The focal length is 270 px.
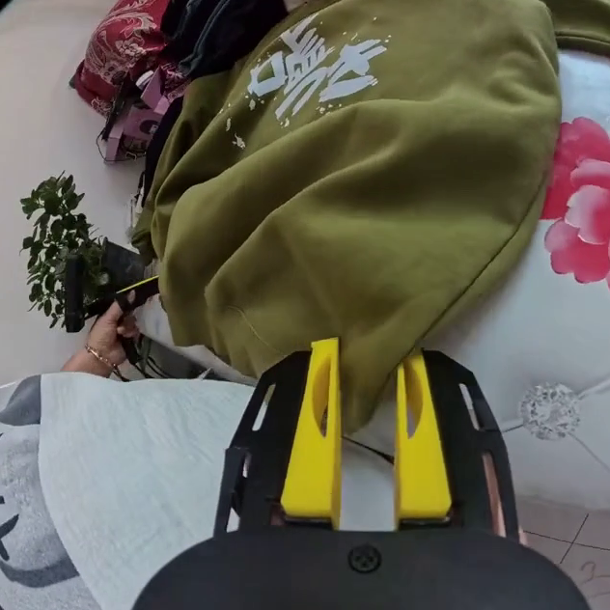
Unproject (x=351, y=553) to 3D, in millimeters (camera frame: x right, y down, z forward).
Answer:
(7, 48, 37)

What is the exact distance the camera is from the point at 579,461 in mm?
73

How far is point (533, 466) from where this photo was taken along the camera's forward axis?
92mm

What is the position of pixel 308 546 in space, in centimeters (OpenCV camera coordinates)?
(-0.2, 4.7, 4.0)

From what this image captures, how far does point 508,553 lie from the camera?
0.089 feet

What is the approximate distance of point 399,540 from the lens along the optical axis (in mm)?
37

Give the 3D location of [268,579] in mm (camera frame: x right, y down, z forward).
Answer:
(-10, 51, 34)

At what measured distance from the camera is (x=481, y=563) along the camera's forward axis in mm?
28

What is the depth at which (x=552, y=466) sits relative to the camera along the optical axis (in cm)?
8.4

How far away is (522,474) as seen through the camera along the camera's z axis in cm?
9.6

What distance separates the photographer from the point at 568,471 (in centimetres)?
7.6

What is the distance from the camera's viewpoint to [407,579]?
0.03m
